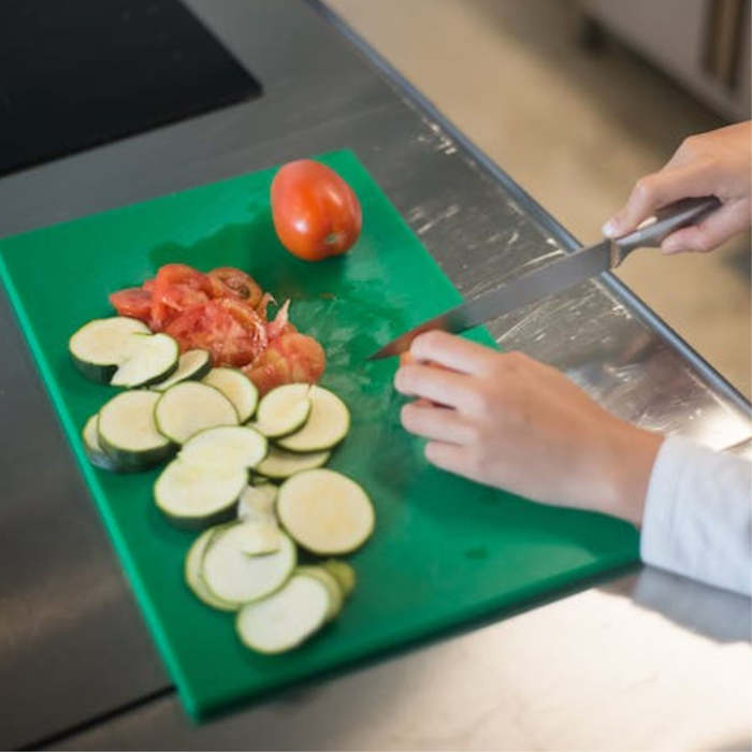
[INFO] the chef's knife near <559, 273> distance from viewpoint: 1.39 m
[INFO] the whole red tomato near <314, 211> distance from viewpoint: 1.44 m
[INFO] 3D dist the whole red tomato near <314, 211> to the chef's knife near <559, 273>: 0.18 m
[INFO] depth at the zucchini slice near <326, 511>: 1.26 m
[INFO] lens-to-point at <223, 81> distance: 1.65 m
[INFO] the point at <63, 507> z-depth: 1.31 m
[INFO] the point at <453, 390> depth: 1.29 m
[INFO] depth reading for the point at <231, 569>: 1.23 m
